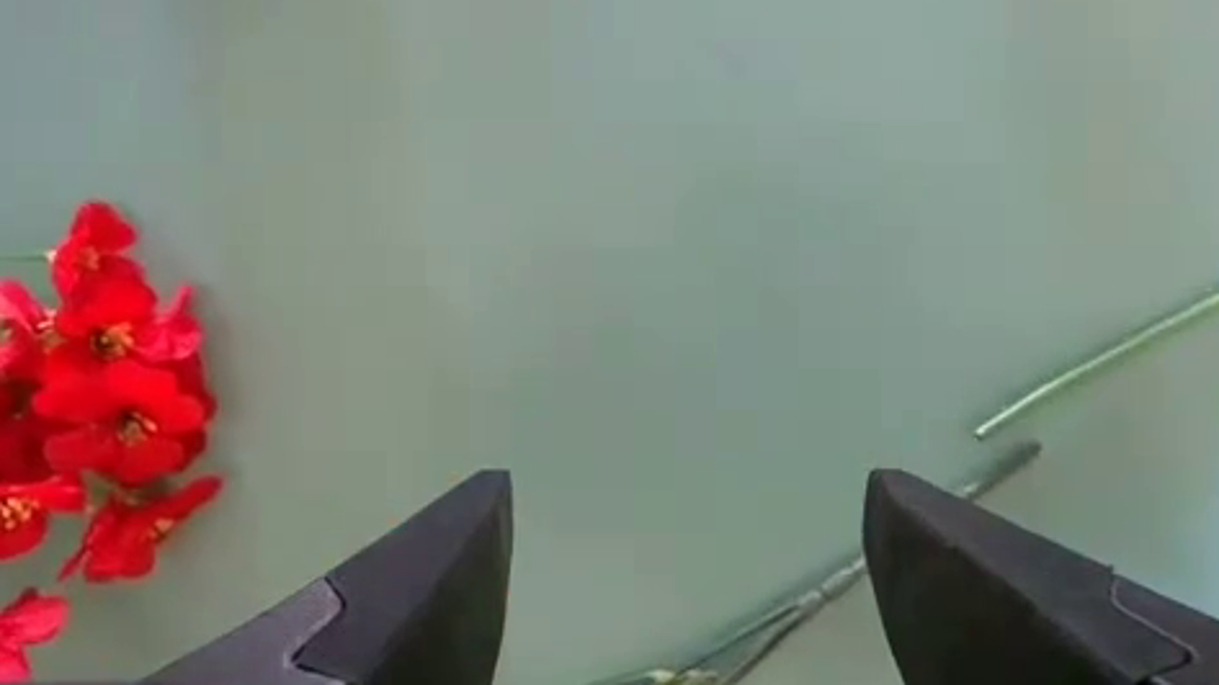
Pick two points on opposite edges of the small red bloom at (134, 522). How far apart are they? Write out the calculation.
Real size: about 1.8 cm
Edges: (108, 500), (159, 543)
Size in the image = sqrt((159 - 108)^2 + (543 - 500)^2) = 67 px
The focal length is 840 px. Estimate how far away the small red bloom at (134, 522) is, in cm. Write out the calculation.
Distance from the camera = focal length * real size / size in the image = 840 * 1.8 / 67 = 22.6 cm
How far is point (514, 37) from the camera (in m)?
0.245
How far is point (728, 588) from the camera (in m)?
0.250
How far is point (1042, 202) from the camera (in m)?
0.244
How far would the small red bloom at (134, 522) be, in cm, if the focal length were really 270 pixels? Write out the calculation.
Distance from the camera = focal length * real size / size in the image = 270 * 1.8 / 67 = 7.3 cm
